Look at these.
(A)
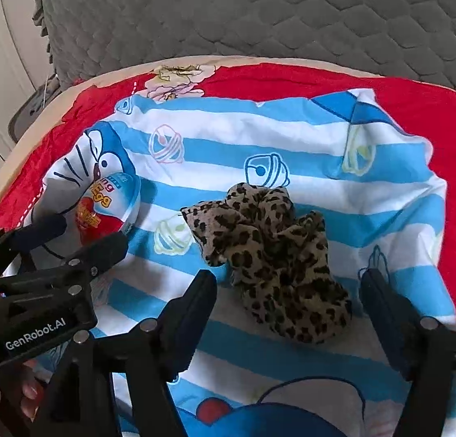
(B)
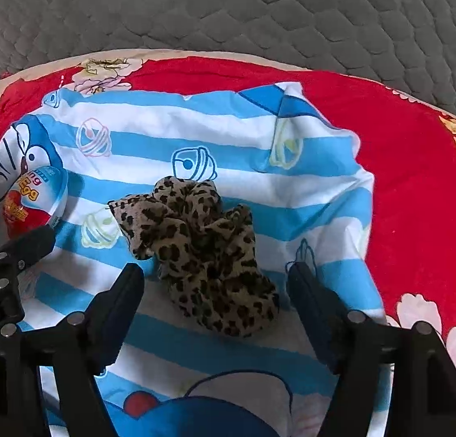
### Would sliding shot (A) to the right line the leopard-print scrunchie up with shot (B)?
no

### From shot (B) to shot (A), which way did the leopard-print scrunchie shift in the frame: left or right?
right

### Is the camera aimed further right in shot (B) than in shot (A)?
yes

